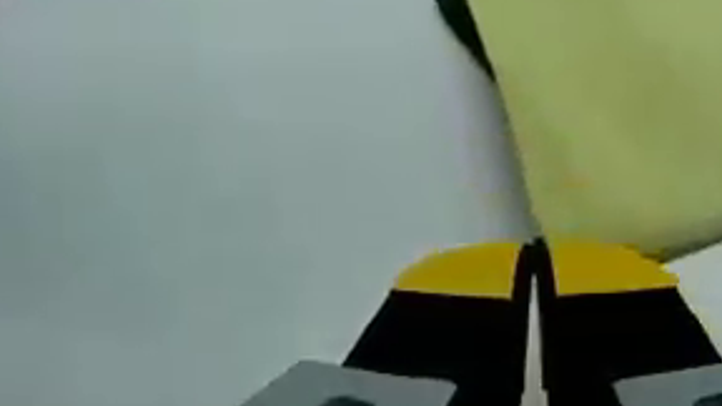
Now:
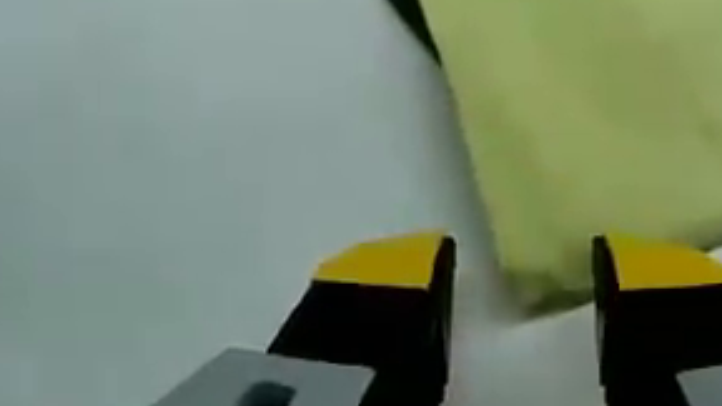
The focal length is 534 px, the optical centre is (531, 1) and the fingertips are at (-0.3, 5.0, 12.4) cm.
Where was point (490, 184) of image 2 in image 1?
[541, 195]
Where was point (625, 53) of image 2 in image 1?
[659, 81]
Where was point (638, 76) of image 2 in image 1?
[669, 101]
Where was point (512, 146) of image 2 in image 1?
[558, 161]
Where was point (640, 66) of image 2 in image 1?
[671, 92]
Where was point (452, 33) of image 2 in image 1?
[508, 63]
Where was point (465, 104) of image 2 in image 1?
[519, 126]
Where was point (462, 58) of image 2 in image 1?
[517, 86]
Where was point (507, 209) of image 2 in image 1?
[553, 215]
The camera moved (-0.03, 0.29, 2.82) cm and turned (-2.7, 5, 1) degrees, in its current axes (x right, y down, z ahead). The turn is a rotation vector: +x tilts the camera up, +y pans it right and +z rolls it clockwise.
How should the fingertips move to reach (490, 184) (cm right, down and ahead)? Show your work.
In image 1: (541, 195)
Lens distortion: too large to triangulate
Estimated depth ≈ 14.5 cm
Right of the camera ≈ -1.2 cm
Down from the camera ≈ 5.2 cm
From the fingertips = (right, down, depth) - fingertips = (-1.2, 5.2, 14.5) - (-0.3, 5.0, 12.4) = (-0.9, 0.2, 2.1) cm
Would the fingertips close on that exact spot? no
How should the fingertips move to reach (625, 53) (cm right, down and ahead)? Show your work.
In image 1: (659, 81)
Lens distortion: too large to triangulate
Estimated depth ≈ 18.9 cm
Right of the camera = (x - centre x) · depth / focal length = (625 - 531) · 18.9 / 534 = 3.3 cm
Down from the camera = (y - centre y) · depth / focal length = (53 - 1) · 18.9 / 534 = 1.8 cm
From the fingertips = (right, down, depth) - fingertips = (3.3, 1.8, 18.9) - (-0.3, 5.0, 12.4) = (3.6, -3.2, 6.5) cm
Would the fingertips close on that exact spot? no
